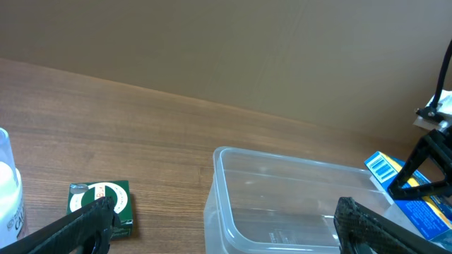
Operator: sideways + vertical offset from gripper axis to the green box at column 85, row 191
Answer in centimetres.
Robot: left by 15.8, down by 10.5
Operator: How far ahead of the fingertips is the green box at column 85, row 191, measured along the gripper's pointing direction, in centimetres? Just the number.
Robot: 12.6
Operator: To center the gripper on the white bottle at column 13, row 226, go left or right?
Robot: left
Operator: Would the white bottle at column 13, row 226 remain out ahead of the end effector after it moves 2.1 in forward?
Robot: no
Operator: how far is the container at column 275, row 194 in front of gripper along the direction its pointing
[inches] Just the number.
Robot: 7.5
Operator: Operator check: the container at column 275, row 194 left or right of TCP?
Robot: right
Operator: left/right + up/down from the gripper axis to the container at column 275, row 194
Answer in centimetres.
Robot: right by 7.3, down by 16.5
